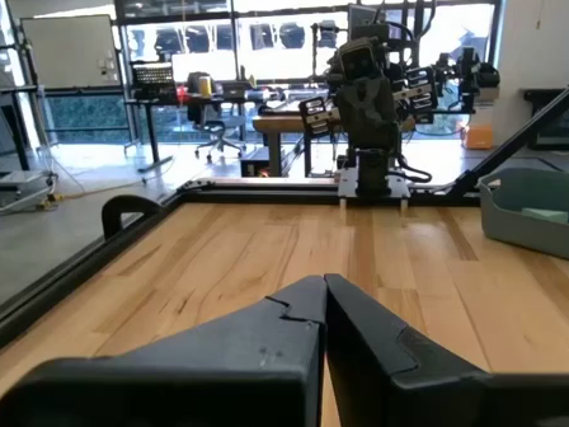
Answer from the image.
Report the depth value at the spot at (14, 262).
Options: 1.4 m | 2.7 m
2.7 m
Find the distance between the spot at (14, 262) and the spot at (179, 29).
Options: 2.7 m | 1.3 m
2.7 m
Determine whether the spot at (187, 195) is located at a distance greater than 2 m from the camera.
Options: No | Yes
No
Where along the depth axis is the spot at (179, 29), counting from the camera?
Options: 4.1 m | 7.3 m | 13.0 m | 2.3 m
4.1 m
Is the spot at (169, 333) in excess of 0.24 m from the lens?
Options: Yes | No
Yes
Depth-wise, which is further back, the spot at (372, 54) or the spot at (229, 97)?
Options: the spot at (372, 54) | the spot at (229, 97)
the spot at (229, 97)
